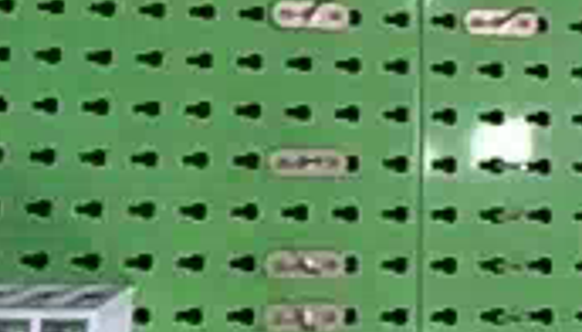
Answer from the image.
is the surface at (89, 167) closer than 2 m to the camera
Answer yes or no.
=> Yes.
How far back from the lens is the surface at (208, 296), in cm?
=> 73.0 cm.
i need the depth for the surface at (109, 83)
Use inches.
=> 28.9 in.
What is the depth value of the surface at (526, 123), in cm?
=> 76.5 cm.
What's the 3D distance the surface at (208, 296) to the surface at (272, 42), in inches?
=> 10.1 in.
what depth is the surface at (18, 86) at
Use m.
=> 0.732 m.
